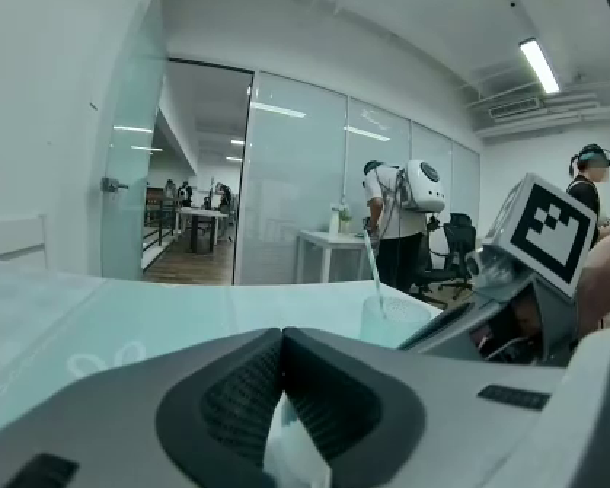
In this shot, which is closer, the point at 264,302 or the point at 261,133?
the point at 264,302

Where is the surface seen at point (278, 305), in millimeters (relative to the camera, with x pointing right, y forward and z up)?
(-51, 430, -122)

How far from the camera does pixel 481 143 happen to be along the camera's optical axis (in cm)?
344.6

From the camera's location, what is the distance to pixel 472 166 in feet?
11.113

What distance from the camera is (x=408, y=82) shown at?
2.475 m

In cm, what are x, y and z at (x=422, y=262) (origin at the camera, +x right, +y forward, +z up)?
(140.4, 249.8, -24.7)

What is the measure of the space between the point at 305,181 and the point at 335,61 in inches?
59.11

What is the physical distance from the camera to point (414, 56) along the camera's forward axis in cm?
244.1

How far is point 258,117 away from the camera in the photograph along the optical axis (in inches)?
72.01

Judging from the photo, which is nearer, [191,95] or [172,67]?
[172,67]

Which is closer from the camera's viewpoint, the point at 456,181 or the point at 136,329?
the point at 136,329

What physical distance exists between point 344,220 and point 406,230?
0.789 metres

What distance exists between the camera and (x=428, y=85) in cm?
264.5

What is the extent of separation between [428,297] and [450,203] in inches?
69.64

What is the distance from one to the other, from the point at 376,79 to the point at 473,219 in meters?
3.066

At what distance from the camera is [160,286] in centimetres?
40.9

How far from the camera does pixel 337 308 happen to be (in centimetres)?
45.1

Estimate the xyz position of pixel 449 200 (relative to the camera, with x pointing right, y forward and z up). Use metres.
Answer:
(2.315, 3.165, 0.640)

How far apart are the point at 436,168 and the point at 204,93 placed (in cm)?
333.4

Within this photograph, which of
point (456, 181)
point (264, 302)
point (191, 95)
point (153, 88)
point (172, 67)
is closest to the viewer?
point (264, 302)

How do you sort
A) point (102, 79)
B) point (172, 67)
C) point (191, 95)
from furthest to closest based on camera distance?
point (191, 95) → point (172, 67) → point (102, 79)

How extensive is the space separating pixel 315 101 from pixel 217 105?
123.9 cm

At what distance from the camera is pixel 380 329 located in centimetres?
22.3
